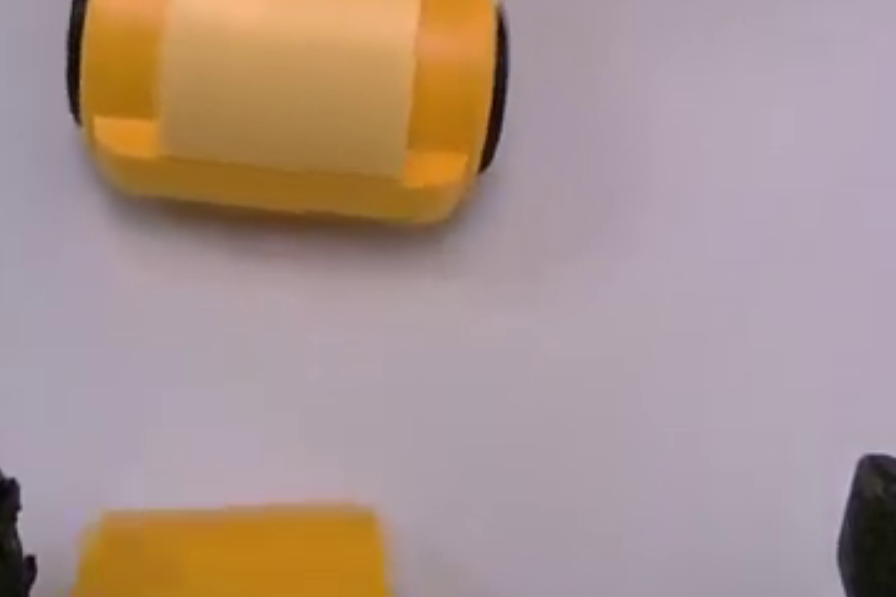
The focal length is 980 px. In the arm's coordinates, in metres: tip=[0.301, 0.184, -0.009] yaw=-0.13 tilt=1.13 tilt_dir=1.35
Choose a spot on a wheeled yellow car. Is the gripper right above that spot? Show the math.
Wheeled yellow car: pixel (287, 28)
Where the gripper would land: (411, 561)
Error right in the image ~ -0.020 m
Error up in the image ~ 0.058 m
Image right, in the arm's axes = (cos(yaw), sin(yaw)) = (cos(-0.13), sin(-0.13)) = (0.992, -0.130)
Image up, in the arm's axes = (-sin(yaw), cos(yaw)) = (0.130, 0.992)
Move = error right * image right + error up * image up = -0.020 * (0.992, -0.130) + 0.058 * (0.130, 0.992) = (-0.012, 0.060) m
Target = tip + move = (0.301, 0.184) + (-0.012, 0.060) = (0.289, 0.244) m
Distance to move = sqrt((-0.012)**2 + 0.060**2) = 0.061 m
Lined up (within 0.02 m)? 0.061 >= 0.02, so no
